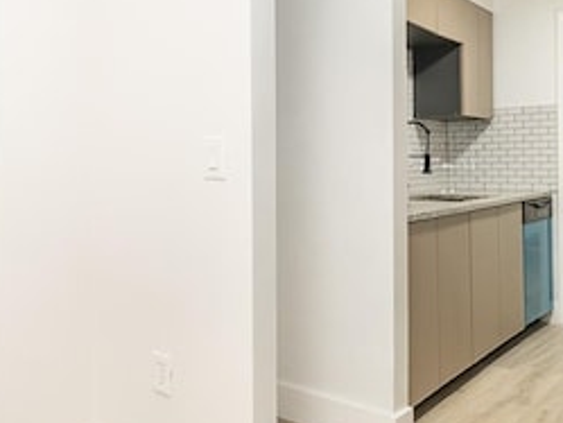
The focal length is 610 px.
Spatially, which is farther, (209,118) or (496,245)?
(496,245)

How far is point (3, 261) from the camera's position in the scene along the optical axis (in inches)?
73.9

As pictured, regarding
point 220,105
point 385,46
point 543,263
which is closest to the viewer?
point 220,105

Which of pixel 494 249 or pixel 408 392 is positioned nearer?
pixel 408 392

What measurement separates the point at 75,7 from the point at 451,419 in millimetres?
2444

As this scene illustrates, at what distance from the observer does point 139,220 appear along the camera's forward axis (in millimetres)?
2076

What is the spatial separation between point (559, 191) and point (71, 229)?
378 cm

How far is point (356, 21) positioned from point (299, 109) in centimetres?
46

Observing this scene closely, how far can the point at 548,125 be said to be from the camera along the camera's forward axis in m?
4.83

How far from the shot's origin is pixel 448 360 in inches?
131

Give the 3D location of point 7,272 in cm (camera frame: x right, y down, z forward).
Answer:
(-91, 21, 190)

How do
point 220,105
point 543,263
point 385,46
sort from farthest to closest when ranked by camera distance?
point 543,263 → point 385,46 → point 220,105

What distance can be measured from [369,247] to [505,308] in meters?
1.65

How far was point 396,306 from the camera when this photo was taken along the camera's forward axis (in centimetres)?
268

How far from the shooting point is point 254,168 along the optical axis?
1832 millimetres

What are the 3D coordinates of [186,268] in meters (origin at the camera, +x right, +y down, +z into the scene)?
(-0.32, 0.18, 1.99)

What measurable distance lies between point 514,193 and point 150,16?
3.51 m

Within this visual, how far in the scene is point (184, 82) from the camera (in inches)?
75.8

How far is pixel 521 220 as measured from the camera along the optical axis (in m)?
4.29

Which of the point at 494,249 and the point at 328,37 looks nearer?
the point at 328,37

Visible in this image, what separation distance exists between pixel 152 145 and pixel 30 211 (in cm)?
48

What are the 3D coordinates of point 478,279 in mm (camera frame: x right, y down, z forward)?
(949, 324, 3630)

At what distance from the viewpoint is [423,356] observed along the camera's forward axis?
10.1ft
